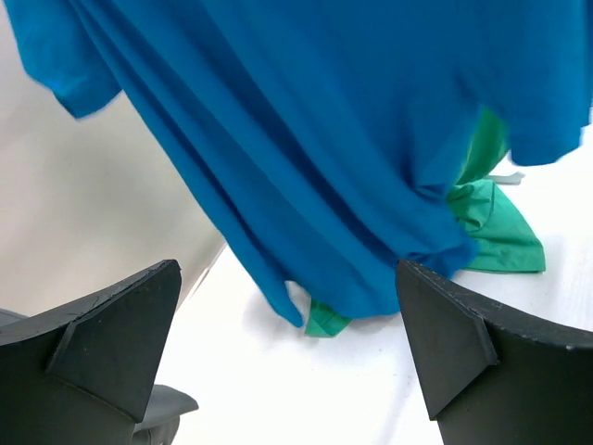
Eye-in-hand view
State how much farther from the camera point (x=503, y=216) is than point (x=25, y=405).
About 443 mm
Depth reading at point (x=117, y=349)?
About 101 mm
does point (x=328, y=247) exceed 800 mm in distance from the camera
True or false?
False
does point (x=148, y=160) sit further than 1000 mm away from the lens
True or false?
False
